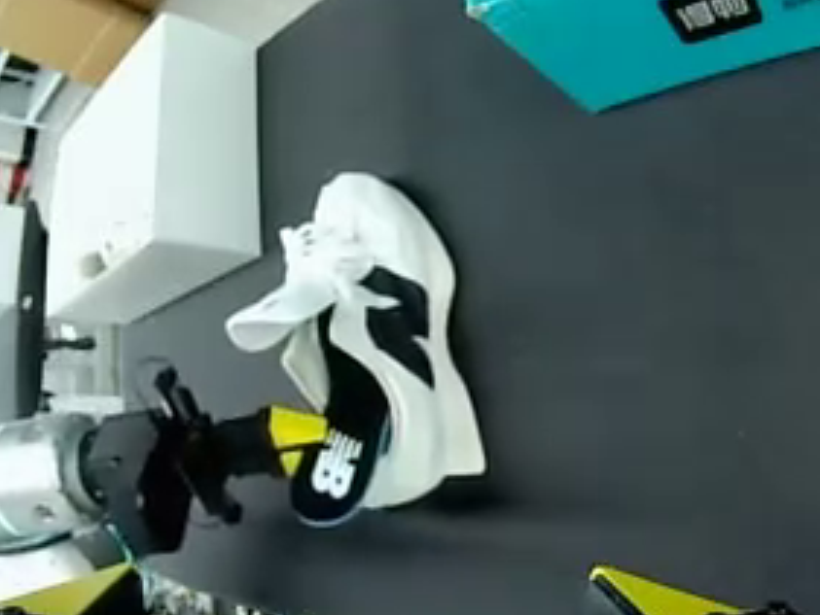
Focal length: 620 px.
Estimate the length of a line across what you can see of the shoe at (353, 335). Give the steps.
True size ≈ 23.3 cm
Edge pixels: (310, 221), (416, 496)
Size in the image = sqrt((416 - 310)^2 + (496 - 221)^2) = 295 px
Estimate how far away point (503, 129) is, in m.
0.470
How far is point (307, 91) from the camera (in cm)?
65.3
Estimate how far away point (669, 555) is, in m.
0.360
